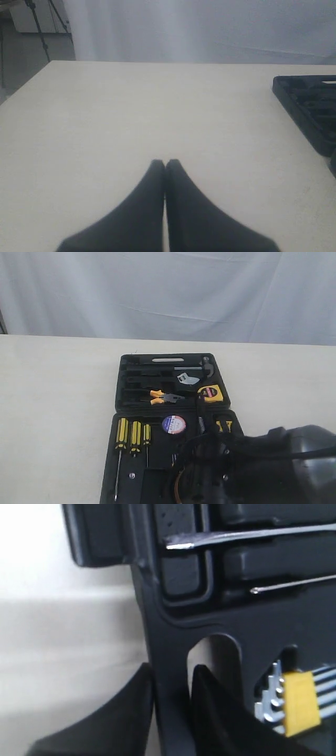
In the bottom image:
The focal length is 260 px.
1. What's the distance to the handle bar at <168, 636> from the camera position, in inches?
approx. 3.9 in
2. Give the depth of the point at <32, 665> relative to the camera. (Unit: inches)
approx. 5.1 in
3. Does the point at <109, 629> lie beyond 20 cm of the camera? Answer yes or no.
no
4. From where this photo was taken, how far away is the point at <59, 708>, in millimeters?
approx. 137 mm
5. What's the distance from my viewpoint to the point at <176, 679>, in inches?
approx. 4.0 in
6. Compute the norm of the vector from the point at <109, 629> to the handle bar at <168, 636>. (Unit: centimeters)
approx. 4.9 cm
